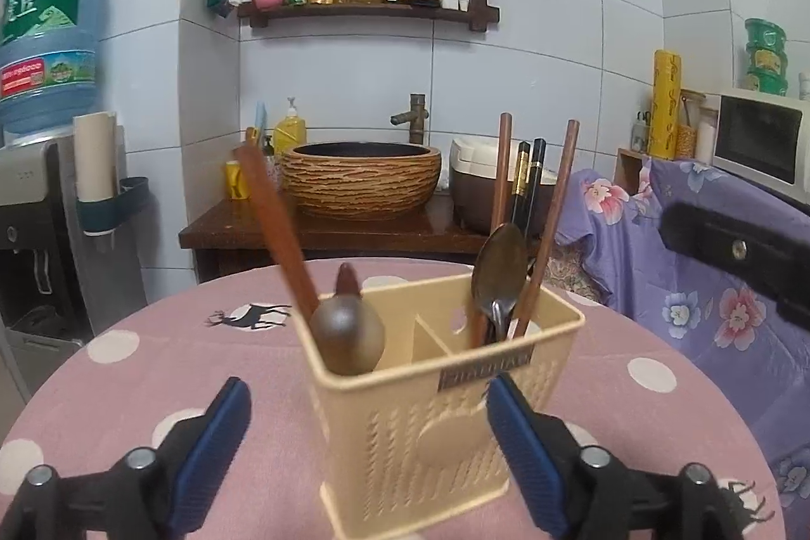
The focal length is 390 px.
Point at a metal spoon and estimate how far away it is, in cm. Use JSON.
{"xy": [500, 270], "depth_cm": 21.0}
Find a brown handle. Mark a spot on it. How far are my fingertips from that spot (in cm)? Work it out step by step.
Where the fingertips would meet: at (368, 379), depth ≈ 13.1 cm
Brown handle: at (271, 213), depth ≈ 17.1 cm
Ahead = object depth - fingertip depth = 17.1 - 13.1 = 4.0 cm
Right of the fingertips ≈ -4.4 cm
Down from the fingertips ≈ -6.4 cm
Straight-line distance = sqrt(ahead^2 + right^2 + down^2) = sqrt(4.0^2 + (-4.4)^2 + (-6.4)^2) = 8.7 cm
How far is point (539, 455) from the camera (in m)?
0.08
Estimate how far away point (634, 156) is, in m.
1.02
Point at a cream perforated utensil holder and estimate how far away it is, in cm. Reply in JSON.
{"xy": [412, 456], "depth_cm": 17.6}
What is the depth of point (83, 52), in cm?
53.9
